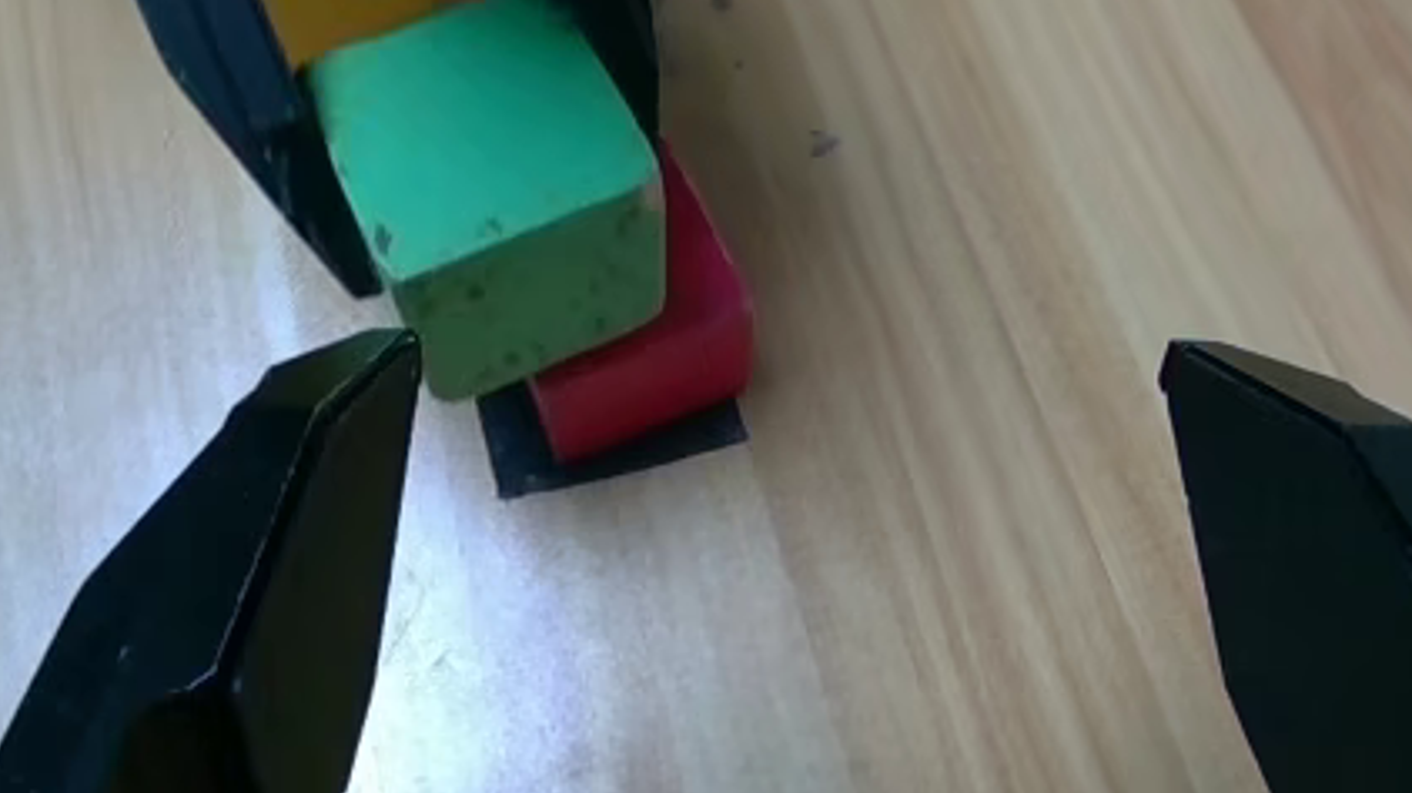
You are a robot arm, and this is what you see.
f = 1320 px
can you tell me if the green block at [493, 165] is down or up from the red block at [680, 366] in the picture?
up
Is it left or right that the green block at [493, 165] needs to move in order to be horizontally centred in the image?
right
